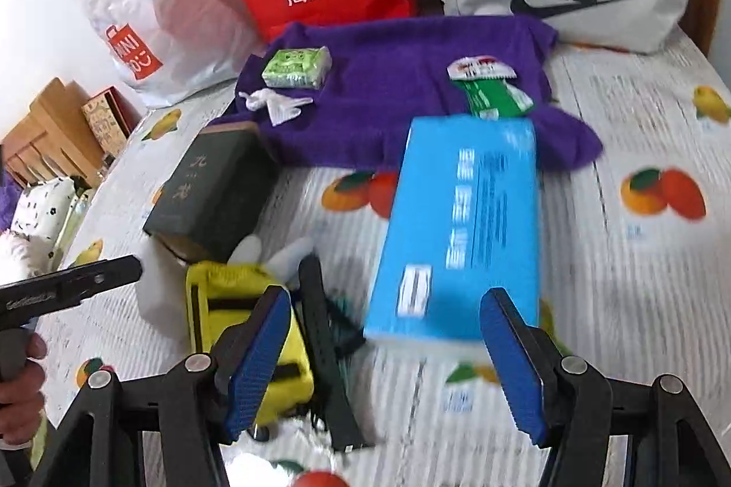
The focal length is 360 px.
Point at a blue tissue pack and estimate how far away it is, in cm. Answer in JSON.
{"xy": [463, 231], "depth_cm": 18.6}
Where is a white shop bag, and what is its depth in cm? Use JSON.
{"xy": [173, 40], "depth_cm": 39.0}
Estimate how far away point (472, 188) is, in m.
0.201
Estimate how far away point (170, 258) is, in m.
0.262
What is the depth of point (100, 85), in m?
0.688
